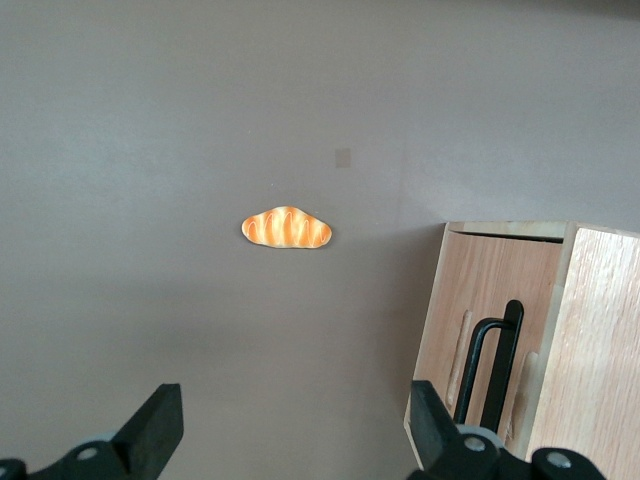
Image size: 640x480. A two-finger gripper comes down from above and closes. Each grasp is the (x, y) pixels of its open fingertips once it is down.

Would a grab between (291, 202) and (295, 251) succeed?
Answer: Yes

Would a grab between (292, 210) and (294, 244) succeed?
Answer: No

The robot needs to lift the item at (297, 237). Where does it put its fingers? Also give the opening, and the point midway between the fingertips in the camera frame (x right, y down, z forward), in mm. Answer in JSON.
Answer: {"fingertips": [[287, 252], [288, 201]], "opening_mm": 80, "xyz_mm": [-55, -29, 608]}

